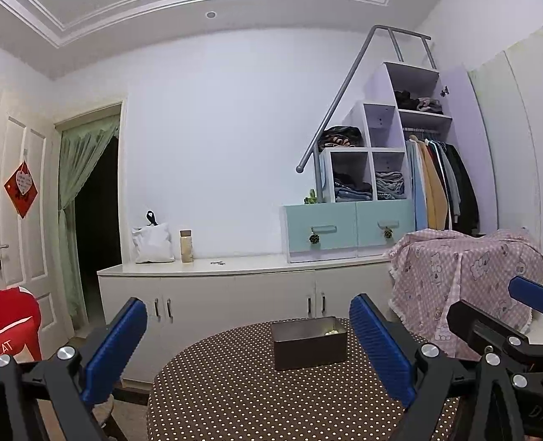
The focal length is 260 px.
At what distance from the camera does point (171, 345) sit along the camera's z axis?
3.781 feet

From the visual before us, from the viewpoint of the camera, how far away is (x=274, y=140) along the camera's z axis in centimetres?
165.9

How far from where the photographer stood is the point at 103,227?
1.947 meters

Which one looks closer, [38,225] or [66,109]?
[38,225]

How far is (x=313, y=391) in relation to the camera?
0.357 meters

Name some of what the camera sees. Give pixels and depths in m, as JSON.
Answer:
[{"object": "dark open box", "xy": [309, 346], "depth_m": 0.438}, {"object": "brown polka-dot cloth", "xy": [268, 418], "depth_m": 0.295}]

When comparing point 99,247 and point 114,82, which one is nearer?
point 114,82

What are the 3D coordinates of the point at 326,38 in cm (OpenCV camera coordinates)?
(47.8, -146.6, 169.8)

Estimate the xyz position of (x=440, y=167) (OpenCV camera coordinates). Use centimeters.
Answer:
(99.4, -31.0, 126.2)

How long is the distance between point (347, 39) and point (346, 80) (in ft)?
2.563

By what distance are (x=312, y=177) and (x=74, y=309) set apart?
2332 mm

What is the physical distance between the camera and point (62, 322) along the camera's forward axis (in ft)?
5.162

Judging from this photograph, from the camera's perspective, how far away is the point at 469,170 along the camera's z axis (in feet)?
4.079

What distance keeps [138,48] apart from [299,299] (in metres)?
2.296

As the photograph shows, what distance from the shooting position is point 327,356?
0.441 meters

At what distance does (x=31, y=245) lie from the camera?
1.316m

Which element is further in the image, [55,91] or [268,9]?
[55,91]

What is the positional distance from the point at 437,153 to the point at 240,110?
4.277 ft
